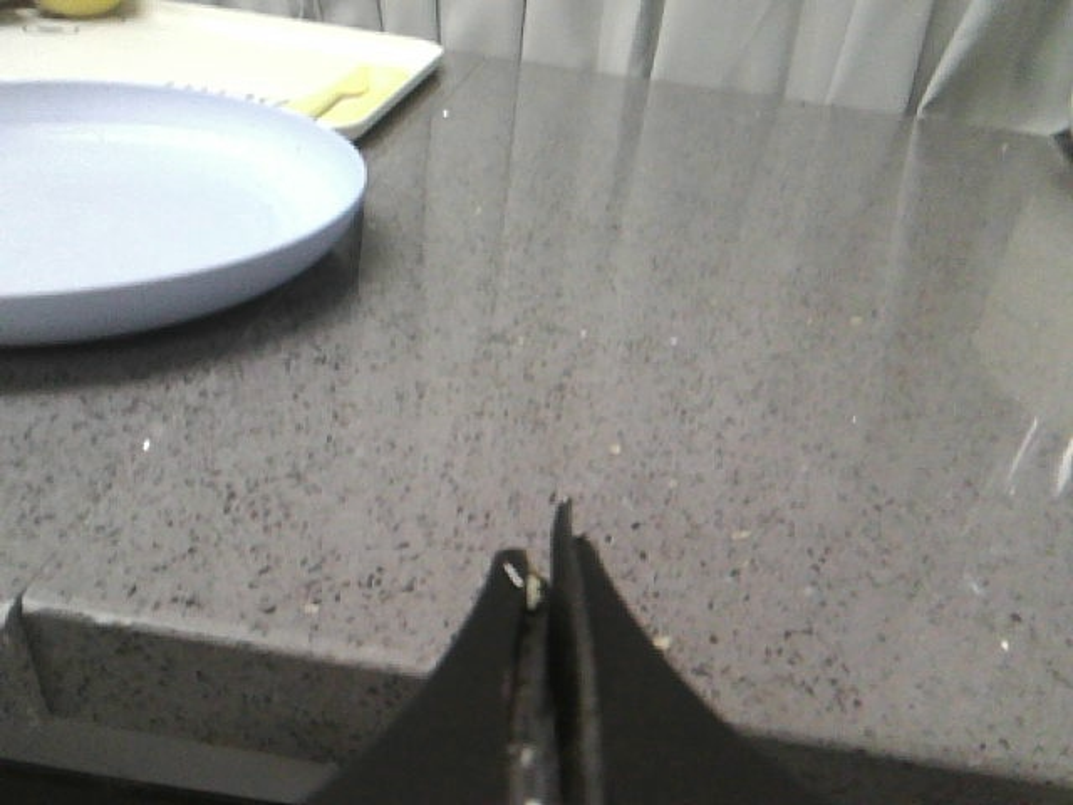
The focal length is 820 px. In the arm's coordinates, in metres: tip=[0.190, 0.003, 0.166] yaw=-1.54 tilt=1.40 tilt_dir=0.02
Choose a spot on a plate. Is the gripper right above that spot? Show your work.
Plate: at (158, 205)
Where the gripper would land: below the picture
Error right in the picture ≈ -0.163 m
Error up in the picture ≈ 0.261 m
Picture right, in the arm's axes = (cos(yaw), sin(yaw)) = (cos(-1.54), sin(-1.54)) = (0.031, -1.000)
Picture up, in the arm's axes = (-sin(yaw), cos(yaw)) = (1.000, 0.031)
Move = error right × picture right + error up × picture up = -0.163 × (0.031, -1.000) + 0.261 × (1.000, 0.031) = (0.256, 0.171) m
Target = tip + move = (0.190, 0.003) + (0.256, 0.171) = (0.446, 0.174) m
Length of the move = √(0.256² + 0.171²) = 0.308 m
Lined up (within 0.02 m)? 0.308 ≥ 0.02, so no
